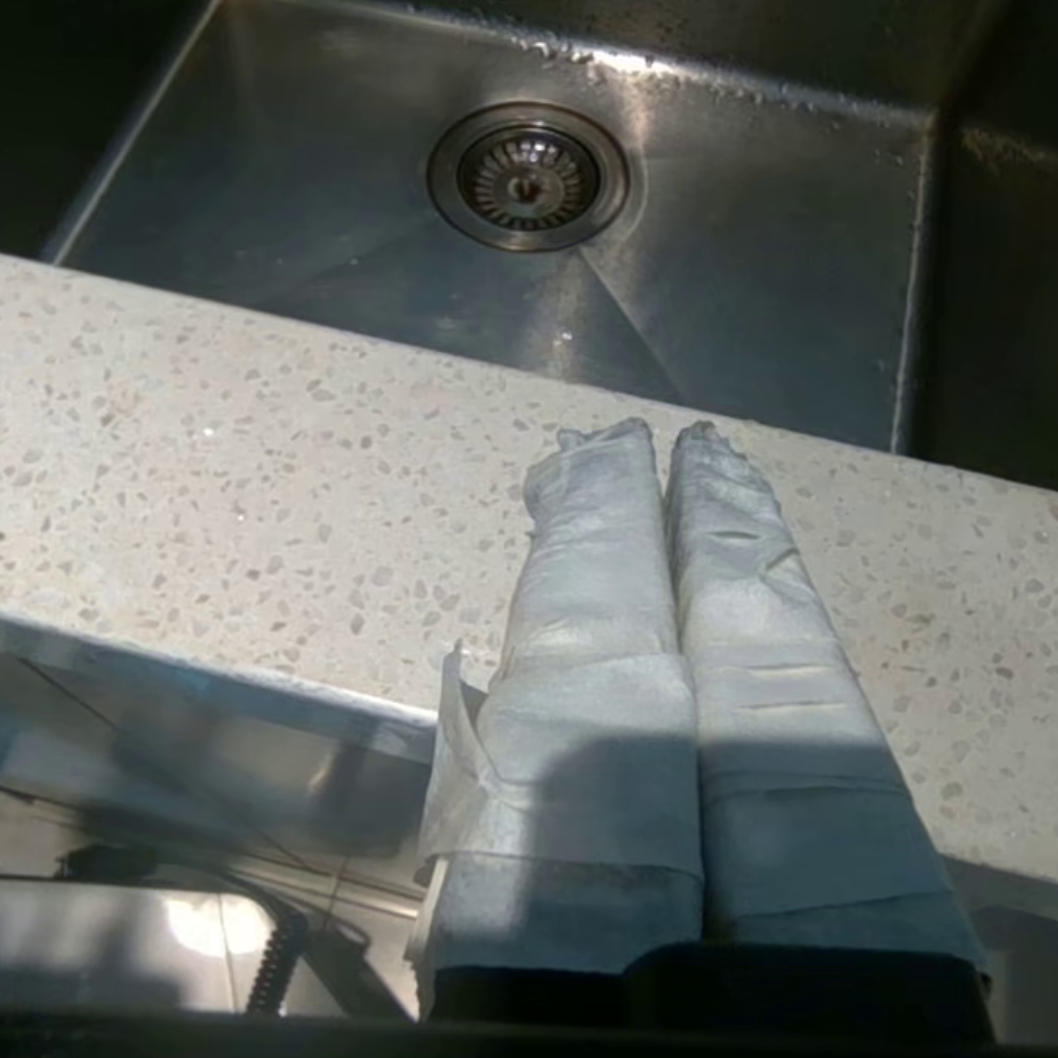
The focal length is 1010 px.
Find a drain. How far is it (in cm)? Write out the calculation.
Pixel: (529, 183)
Edges: (429, 177), (626, 177)
Size in the image = 626 - 429 = 197 px
Real size ≈ 11.8 cm
Depth = focal length · real size / size in the image = 1010 · 11.8 / 197 = 60.5 cm
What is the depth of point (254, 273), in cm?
56.7
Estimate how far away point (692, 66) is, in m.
0.64
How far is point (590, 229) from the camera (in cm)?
58.5
